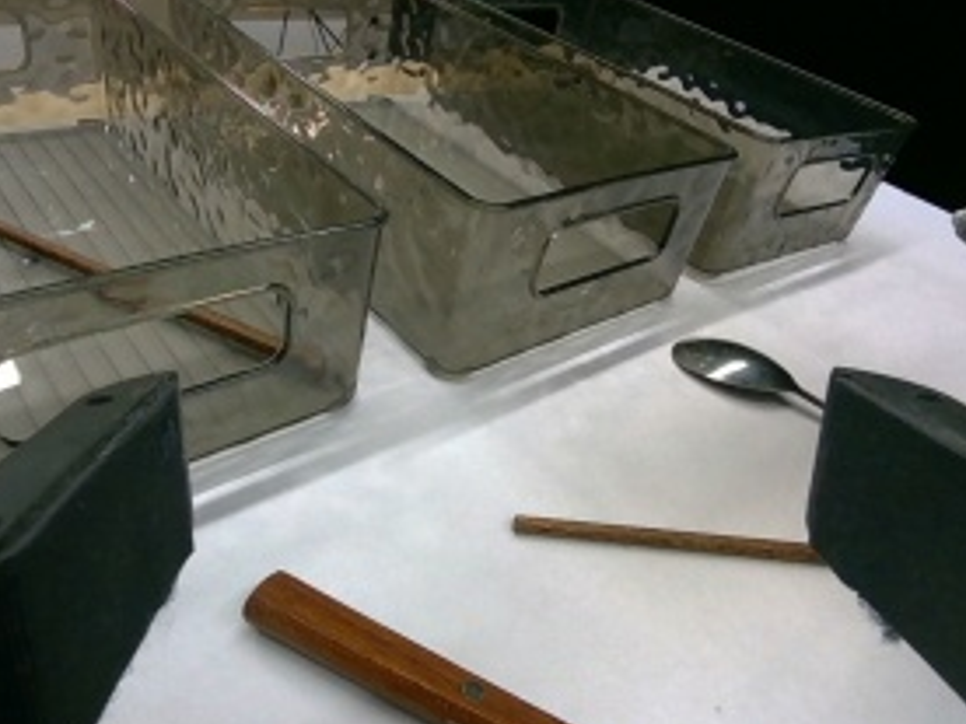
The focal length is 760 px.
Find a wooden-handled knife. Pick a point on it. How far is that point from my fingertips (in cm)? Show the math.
Where the fingertips would meet: pixel (505, 403), depth: about 11.4 cm
Wooden-handled knife: pixel (418, 676), depth: about 18.5 cm
Forward = object depth - fingertip depth = 18.5 - 11.4 = 7.1 cm
Right of the fingertips: about -1.5 cm
Down from the fingertips: about 7.1 cm
Distance = sqrt(forward^2 + right^2 + down^2) = sqrt(7.1^2 + (-1.5)^2 + 7.1^2) = 10.2 cm
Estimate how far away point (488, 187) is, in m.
0.44
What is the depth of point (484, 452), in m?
0.27
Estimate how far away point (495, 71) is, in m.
0.46
